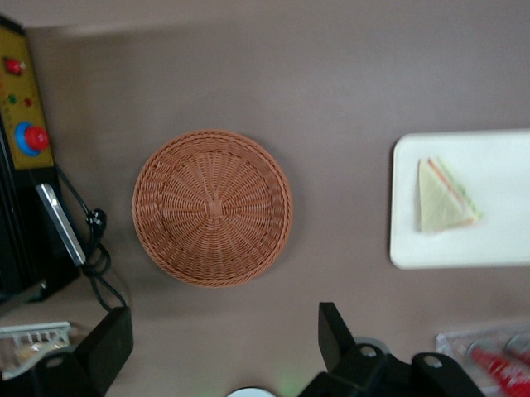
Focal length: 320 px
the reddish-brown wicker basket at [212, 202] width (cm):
29
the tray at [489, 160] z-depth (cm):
62
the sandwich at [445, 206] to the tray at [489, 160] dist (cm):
12
